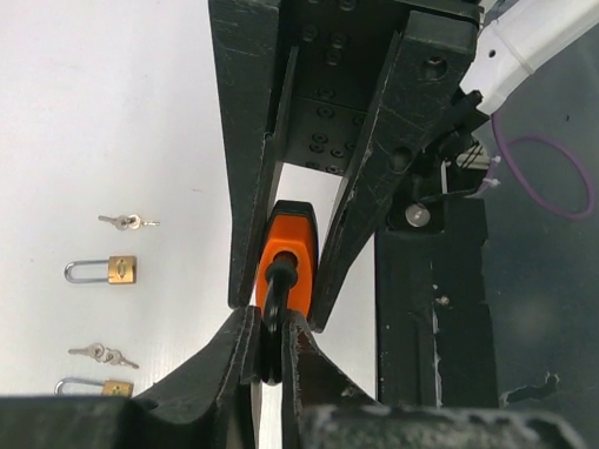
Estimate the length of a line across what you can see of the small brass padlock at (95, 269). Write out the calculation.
Real size ≈ 7.8 cm
Endpoints: (65, 269), (135, 269)
Apparent size = 135 − 65 = 70 px
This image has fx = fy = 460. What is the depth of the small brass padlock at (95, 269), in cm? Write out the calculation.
Depth = focal length × real size / apparent size = 460 × 7.8 / 70 = 51.3 cm
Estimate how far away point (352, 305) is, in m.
0.525
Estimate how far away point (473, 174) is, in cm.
57.6
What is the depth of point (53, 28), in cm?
58.4
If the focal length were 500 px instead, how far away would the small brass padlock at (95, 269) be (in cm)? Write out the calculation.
Depth = focal length × real size / apparent size = 500 × 7.8 / 70 = 55.7 cm
